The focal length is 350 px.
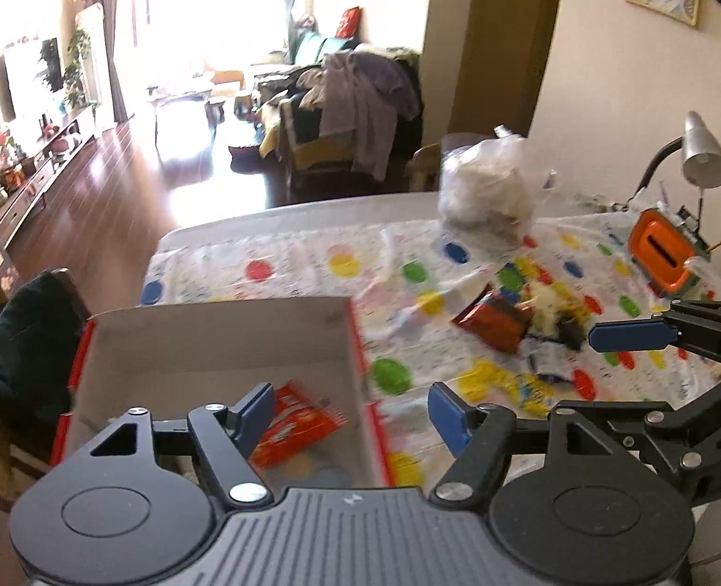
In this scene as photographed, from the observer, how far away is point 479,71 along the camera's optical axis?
1.954 meters

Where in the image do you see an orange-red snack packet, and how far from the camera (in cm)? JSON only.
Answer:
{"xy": [300, 424], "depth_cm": 29.2}

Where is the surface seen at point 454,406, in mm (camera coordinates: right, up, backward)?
(33, -39, -116)

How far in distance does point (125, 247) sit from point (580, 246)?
2.116 m

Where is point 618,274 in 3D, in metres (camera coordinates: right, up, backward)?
(0.552, 0.044, -0.605)

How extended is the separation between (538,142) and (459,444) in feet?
4.819

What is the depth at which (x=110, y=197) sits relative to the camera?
210.0cm

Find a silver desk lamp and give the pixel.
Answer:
(703, 152)

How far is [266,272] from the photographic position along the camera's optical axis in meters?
0.510

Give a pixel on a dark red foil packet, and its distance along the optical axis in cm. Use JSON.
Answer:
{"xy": [495, 321], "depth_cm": 42.6}

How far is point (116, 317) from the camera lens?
0.984 ft

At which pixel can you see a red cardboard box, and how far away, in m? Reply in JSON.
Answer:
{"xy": [206, 340], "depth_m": 0.345}

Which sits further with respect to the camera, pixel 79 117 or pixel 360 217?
pixel 79 117

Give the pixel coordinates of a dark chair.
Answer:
(23, 349)

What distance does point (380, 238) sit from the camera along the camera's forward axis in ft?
1.943

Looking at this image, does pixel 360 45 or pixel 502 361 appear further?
pixel 360 45

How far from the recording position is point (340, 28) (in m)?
2.496

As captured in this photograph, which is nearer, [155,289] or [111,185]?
[155,289]

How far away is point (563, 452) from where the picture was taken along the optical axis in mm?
66

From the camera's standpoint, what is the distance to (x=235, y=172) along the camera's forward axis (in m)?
2.360

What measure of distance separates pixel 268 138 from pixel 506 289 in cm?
184.7

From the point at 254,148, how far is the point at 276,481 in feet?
8.259
